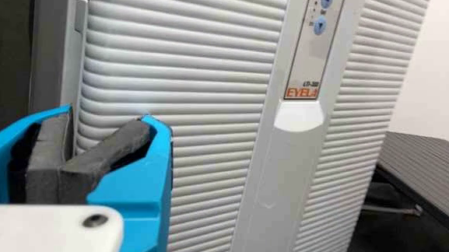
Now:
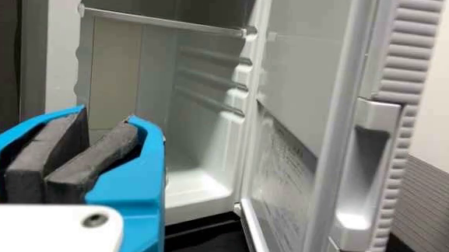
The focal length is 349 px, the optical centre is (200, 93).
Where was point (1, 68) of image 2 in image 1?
[1, 36]
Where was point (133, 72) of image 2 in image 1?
hidden
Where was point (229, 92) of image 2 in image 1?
hidden
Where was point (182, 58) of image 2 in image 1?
hidden
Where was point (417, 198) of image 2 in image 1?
out of view
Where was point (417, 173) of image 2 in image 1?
out of view
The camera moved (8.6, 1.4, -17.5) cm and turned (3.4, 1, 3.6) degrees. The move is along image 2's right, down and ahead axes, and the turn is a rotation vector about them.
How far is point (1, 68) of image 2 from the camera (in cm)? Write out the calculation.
In image 1: (1, 36)
Lens distortion: small
Corrected for the turn = (1, 36) rotated by (-3.4, -1, -3.6) degrees = (-8, 69)
Parallax in x = -8 − 1 = -9 px, too small to triangulate
Depth by eye ≈ 64.9 cm
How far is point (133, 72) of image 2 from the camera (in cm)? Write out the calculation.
In image 1: hidden, so can't triangulate
Depth by eye ≈ 74.6 cm
